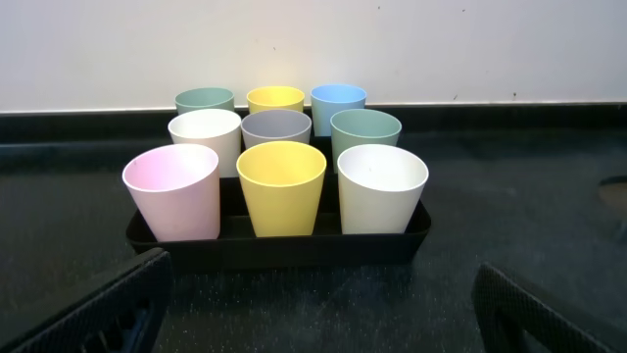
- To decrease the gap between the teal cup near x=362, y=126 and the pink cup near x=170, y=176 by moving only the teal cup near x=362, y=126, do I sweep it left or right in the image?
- Left
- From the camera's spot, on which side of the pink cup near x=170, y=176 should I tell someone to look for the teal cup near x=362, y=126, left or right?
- Right
